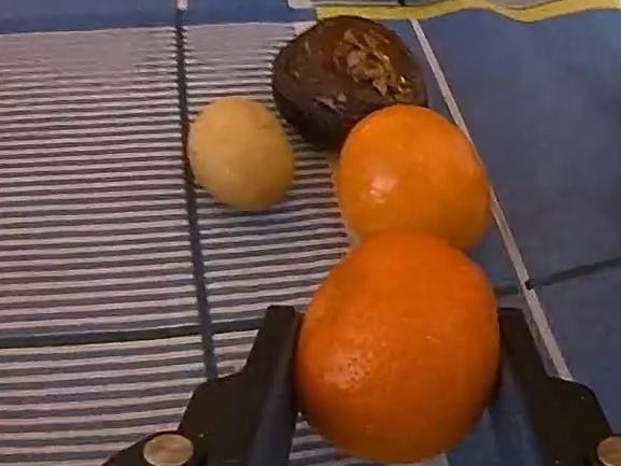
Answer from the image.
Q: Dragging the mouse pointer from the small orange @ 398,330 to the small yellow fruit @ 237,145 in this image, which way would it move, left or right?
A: Left
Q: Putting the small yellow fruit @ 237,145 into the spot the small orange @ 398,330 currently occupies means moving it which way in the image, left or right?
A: Right
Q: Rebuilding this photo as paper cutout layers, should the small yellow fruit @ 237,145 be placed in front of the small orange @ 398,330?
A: No
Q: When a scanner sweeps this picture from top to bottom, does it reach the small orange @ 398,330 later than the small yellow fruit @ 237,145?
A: Yes
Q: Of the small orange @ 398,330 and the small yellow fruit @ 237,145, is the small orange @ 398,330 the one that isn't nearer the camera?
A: No
